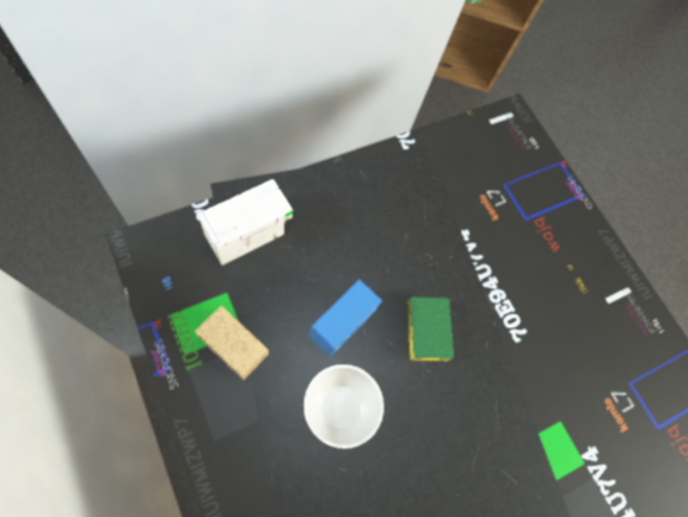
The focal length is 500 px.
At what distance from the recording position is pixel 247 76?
39.02 inches

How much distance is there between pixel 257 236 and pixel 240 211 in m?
0.050

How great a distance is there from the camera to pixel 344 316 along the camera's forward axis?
2.385 ft

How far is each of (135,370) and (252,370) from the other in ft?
2.860

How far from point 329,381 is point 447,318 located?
0.213 meters

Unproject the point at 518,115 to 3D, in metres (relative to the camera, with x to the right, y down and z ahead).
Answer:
(0.349, -0.284, 0.996)

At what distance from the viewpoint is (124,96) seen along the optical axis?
0.893 meters

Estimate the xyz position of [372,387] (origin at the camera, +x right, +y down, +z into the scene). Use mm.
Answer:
(42, 190, 732)

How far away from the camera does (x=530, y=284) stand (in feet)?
2.827

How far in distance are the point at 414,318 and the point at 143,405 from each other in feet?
3.219

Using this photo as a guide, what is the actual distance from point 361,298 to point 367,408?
0.536 ft

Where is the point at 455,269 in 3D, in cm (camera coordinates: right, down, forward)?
(19.1, 1.8, 85.3)

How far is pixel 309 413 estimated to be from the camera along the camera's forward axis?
0.711 m

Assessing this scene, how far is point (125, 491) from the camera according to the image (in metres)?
0.954

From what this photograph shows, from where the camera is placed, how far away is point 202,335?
28.23 inches

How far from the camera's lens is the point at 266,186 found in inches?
30.60

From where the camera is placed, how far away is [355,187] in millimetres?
886
